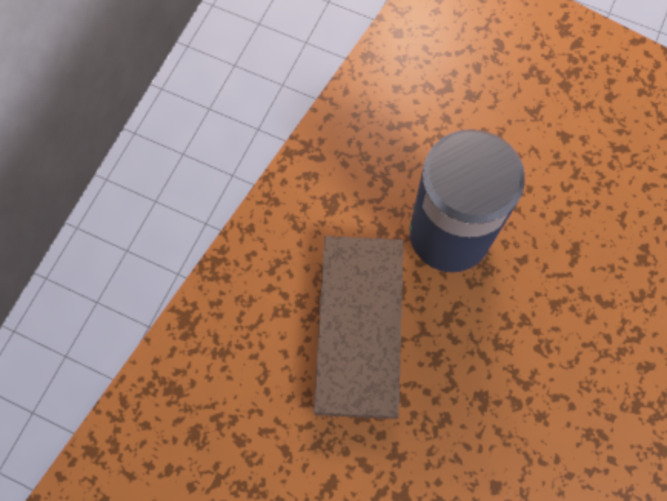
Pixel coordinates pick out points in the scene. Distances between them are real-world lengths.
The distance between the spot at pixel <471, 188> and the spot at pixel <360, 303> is 5.2 inches.
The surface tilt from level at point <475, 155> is 0°.
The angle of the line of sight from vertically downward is 18°.
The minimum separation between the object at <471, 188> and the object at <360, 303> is 0.3 inches.
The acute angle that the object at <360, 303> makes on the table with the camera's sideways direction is 87°.
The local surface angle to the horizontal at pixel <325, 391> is 0°.
